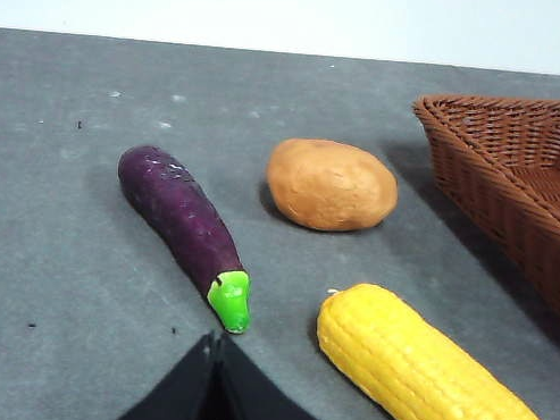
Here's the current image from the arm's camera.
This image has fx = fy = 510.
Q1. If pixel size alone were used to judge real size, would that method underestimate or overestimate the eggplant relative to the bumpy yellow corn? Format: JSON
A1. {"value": "underestimate"}

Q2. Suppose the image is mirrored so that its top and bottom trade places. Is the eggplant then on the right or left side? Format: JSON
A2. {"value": "left"}

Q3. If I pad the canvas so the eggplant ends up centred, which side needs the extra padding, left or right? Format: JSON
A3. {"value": "left"}

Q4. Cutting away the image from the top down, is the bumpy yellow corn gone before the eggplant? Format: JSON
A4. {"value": "no"}

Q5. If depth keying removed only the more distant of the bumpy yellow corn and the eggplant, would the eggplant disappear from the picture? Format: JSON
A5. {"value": "yes"}

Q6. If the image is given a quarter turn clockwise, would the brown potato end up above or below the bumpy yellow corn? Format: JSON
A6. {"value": "above"}

